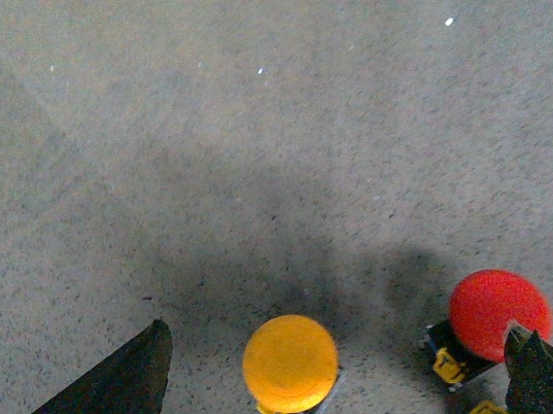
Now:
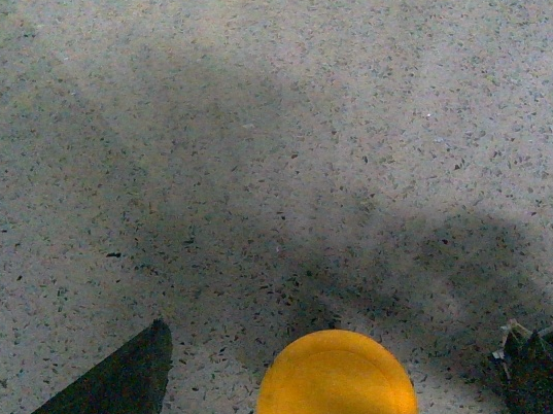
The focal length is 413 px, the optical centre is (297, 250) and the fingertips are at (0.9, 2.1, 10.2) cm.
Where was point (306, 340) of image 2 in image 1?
[270, 323]
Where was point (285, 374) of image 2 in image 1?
[258, 342]
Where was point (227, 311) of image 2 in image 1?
[229, 331]
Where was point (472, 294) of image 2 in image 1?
[405, 304]
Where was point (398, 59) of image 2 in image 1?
[345, 143]
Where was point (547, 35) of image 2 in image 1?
[450, 118]
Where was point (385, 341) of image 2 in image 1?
[344, 343]
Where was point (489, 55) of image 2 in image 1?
[410, 135]
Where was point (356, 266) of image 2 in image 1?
[321, 291]
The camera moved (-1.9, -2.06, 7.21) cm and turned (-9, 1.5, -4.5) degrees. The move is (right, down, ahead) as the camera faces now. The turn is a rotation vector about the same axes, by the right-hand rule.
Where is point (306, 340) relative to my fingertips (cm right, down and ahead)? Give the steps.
Same point in image 1: (270, 323)
Lens distortion: small
With the camera's turn undone = (270, 323) rotated by (9, -1.5, 4.5) degrees = (257, 255)
Parallax in y = 255 − 340 = -85 px
Pixels from centre = 255 − 250 = 5 px
Depth = (focal length × move down − pixels from centre × move ahead) / parallax = (413 × (-2.06) − 5 × 7.21) / (-85) = (-850.78 − 36.05) / (-85) = -886.83 / (-85) = 10.4 cm
Right of the camera = (x − centre x) × depth / focal length = (306 − 297) × 10.4 / 413 = 0.2 cm
Down from the camera = (y − centre y) × depth / focal length = (340 − 250) × 10.4 / 413 = 2.3 cm
From the fingertips = (right, down, depth) − fingertips = (0.2, 2.3, 10.4) − (0.9, 2.1, 10.2) = (-0.7, 0.2, 0.2) cm
Would closing now pinch that exact spot? yes
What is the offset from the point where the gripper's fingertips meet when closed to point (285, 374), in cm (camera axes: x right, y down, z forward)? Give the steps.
Same point in image 1: (258, 342)
Lens distortion: small
With the camera's turn undone = (258, 342) rotated by (9, -1.5, 4.5) degrees = (244, 272)
Parallax in y = 272 − 374 = -102 px
Pixels from centre = 272 − 250 = 22 px
Depth = (focal length × move down − pixels from centre × move ahead) / parallax = (413 × (-2.06) − 22 × 7.21) / (-102) = (-850.78 − 158.62) / (-102) = -1009.4 / (-102) = 9.9 cm
Right of the camera = (x − centre x) × depth / focal length = (285 − 297) × 9.9 / 413 = -0.3 cm
Down from the camera = (y − centre y) × depth / focal length = (374 − 250) × 9.9 / 413 = 3.0 cm
From the fingertips = (right, down, depth) − fingertips = (-0.3, 3.0, 9.9) − (0.9, 2.1, 10.2) = (-1.2, 0.9, -0.3) cm
Would closing now pinch that exact spot? yes
